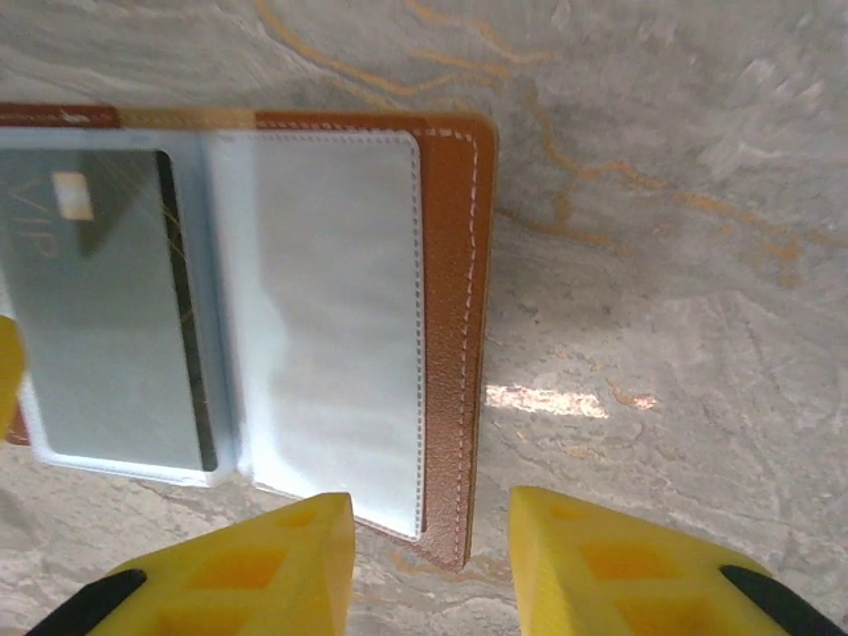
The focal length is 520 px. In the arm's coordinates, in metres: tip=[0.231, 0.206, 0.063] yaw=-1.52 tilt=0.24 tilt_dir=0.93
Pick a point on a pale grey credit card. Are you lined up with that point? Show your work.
Pale grey credit card: pixel (93, 255)
Spot straight below the gripper: (464, 396)
Error right in the image ≈ -0.088 m
Error up in the image ≈ 0.043 m
Image right, in the arm's axes = (cos(yaw), sin(yaw)) = (cos(-1.52), sin(-1.52)) = (0.051, -0.999)
Image up, in the arm's axes = (-sin(yaw), cos(yaw)) = (0.999, 0.051)
Move = error right × image right + error up × image up = -0.088 × (0.051, -0.999) + 0.043 × (0.999, 0.051) = (0.038, 0.090) m
New position = tip + move = (0.231, 0.206) + (0.038, 0.090) = (0.269, 0.296) m
Distance to move = √(0.038² + 0.090²) = 0.098 m
Lined up (within 0.02 m)? 0.098 ≥ 0.02, so no
